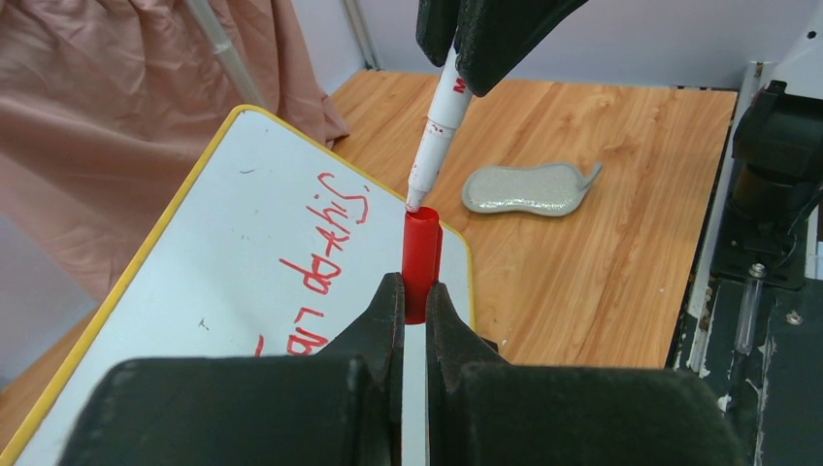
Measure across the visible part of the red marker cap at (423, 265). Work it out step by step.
Actual span ≈ 1.2 cm
Edges: (402, 264), (439, 267)
Span in pixels = √((439 − 402)² + (267 − 264)²) = 37 px
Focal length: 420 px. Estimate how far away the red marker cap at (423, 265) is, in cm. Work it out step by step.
Distance = focal length × actual span ÷ span in pixels = 420 × 1.2 ÷ 37 = 13.6 cm
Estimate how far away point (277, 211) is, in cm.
32.8
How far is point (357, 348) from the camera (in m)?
0.084
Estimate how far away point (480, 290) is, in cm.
46.7
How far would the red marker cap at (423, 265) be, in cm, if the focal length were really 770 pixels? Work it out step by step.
Distance = focal length × actual span ÷ span in pixels = 770 × 1.2 ÷ 37 = 25.0 cm
